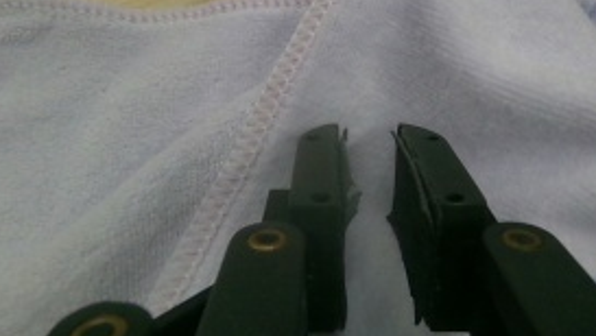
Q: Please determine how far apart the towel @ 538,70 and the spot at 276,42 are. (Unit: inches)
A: 2.4
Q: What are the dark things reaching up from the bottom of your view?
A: Your gripper's fingers
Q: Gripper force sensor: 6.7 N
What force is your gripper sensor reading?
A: My gripper force sensor is reading 6.7 N.
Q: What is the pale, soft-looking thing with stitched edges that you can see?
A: It is a pale cloth that looks like a towel.
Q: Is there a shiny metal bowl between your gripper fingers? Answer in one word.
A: No
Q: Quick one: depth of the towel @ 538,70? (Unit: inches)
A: 4.1
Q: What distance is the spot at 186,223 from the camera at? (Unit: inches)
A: 3.7
